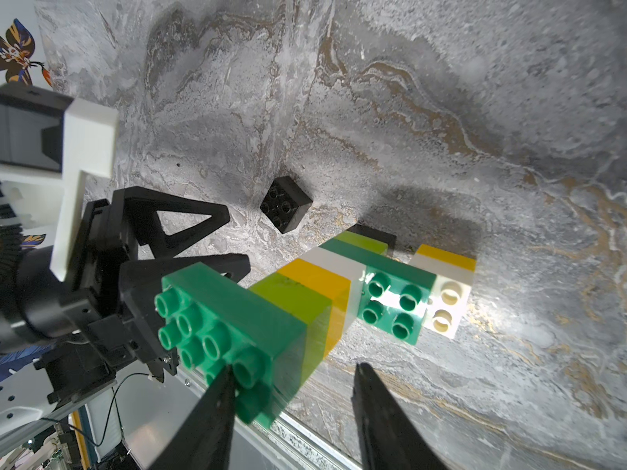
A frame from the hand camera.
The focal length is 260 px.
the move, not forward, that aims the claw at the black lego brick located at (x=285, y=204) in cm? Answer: left by 1.3, then up by 1.0
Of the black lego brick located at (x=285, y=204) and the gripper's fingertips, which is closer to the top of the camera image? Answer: the black lego brick located at (x=285, y=204)
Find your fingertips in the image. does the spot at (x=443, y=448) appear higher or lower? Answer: lower
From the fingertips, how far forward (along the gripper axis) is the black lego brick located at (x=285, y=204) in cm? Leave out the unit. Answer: 13.5
